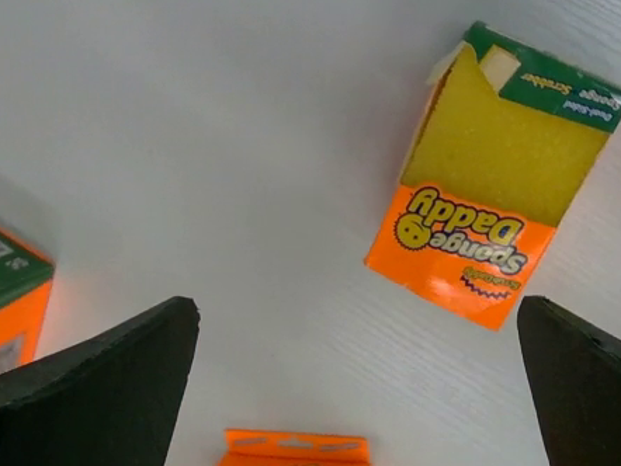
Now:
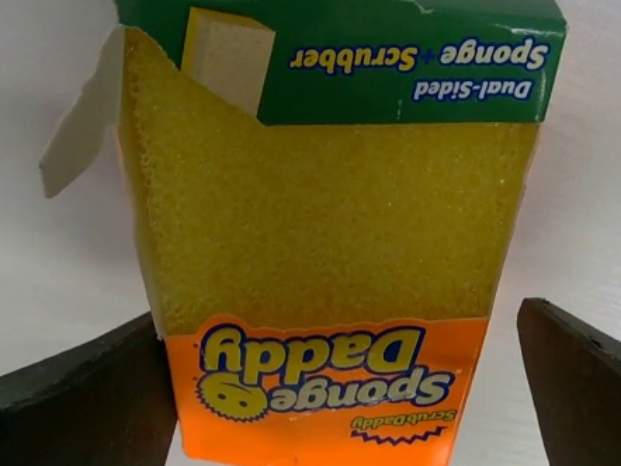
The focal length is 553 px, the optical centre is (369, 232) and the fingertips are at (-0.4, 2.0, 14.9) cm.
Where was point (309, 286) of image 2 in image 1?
[480, 181]
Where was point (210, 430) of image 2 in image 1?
[387, 250]
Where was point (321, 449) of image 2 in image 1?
[439, 282]
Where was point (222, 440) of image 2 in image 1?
[391, 258]
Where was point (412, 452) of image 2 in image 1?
[486, 305]
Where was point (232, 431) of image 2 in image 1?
[399, 254]
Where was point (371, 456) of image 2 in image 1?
[463, 298]
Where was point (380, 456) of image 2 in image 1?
[467, 300]
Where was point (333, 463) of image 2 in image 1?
[441, 295]
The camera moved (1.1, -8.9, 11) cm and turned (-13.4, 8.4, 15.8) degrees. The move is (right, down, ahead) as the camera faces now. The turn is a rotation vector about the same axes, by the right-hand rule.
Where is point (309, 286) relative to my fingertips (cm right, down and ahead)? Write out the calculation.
In image 1: (480, 181)
Lens distortion: small
Corrected for the turn = (480, 181) rotated by (13.4, -8.4, -15.8) degrees = (365, 30)
Shift in y = 30 − 286 = -256 px
Pixels from centre = 30 − 232 = -202 px
Depth = (focal length × move down − pixels from centre × move ahead) ÷ shift = (553 × (-8.9) − (-202) × 11) ÷ (-256) = (-4921.7 − (-2222)) ÷ (-256) = -2699.7 ÷ (-256) = 10.5 cm
Right of the camera = (x − centre x) × depth ÷ focal length = (309 − 369) × 10.5 ÷ 553 = -1.1 cm
Down from the camera = (y − centre y) × depth ÷ focal length = (286 − 232) × 10.5 ÷ 553 = 1.0 cm
Offset = (right, down, depth) − fingertips = (-1.1, 1.0, 10.5) − (-0.4, 2.0, 14.9) = (-0.7, -1.0, -4.4) cm
Would the fingertips close on that exact spot? no
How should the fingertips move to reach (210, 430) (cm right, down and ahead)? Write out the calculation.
In image 1: (387, 250)
Lens distortion: small
Corrected for the turn = (387, 250) rotated by (13.4, -8.4, -15.8) degrees = (292, 126)
Shift in y = 126 − 430 = -304 px
Pixels from centre = 126 − 232 = -106 px
Depth = (focal length × move down − pixels from centre × move ahead) ÷ shift = (553 × (-8.9) − (-106) × 11) ÷ (-304) = (-4921.7 − (-1166)) ÷ (-304) = -3755.7 ÷ (-304) = 12.4 cm
Right of the camera = (x − centre x) × depth ÷ focal length = (210 − 369) × 12.4 ÷ 553 = -3.6 cm
Down from the camera = (y − centre y) × depth ÷ focal length = (430 − 232) × 12.4 ÷ 553 = 4.4 cm
Offset = (right, down, depth) − fingertips = (-3.6, 4.4, 12.4) − (-0.4, 2.0, 14.9) = (-3.2, 2.4, -2.5) cm
Would the fingertips close on that exact spot? maybe
